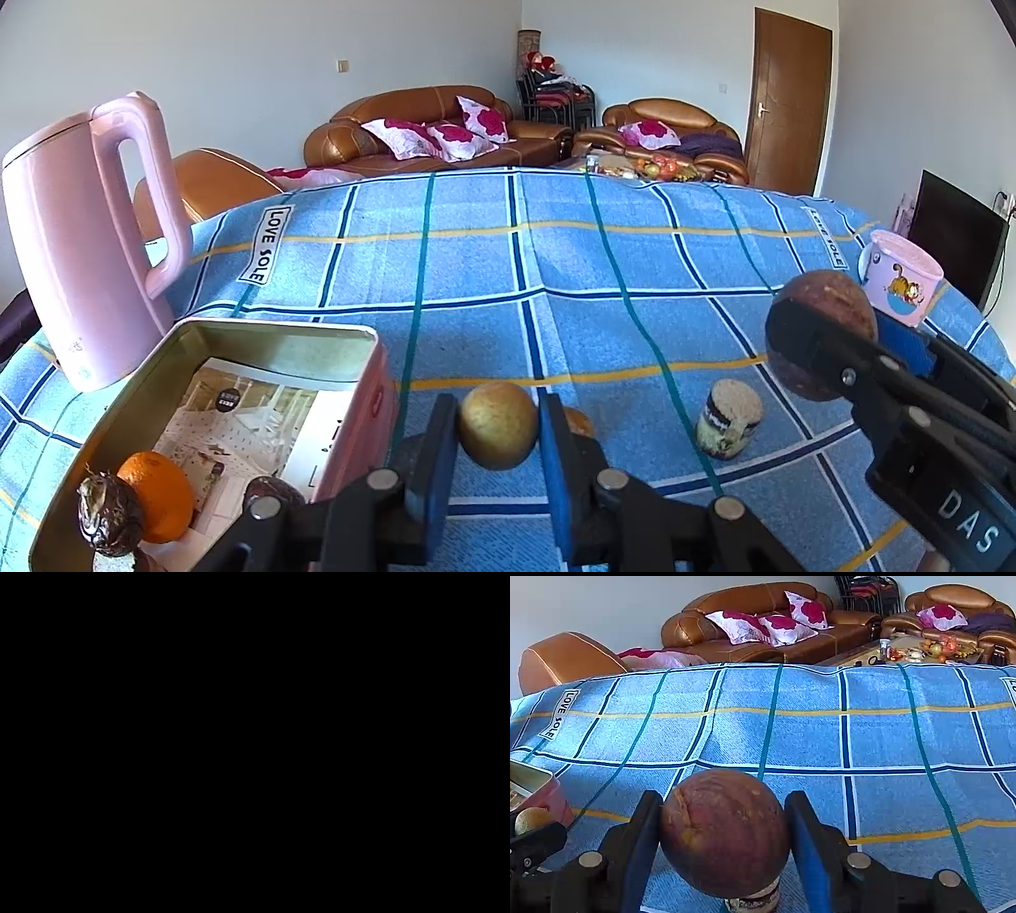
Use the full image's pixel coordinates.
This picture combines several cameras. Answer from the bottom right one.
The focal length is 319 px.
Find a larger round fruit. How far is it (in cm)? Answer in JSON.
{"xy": [725, 833], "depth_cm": 9.2}
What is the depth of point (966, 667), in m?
0.309
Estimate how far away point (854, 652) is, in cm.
257.4
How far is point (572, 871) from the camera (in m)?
0.067
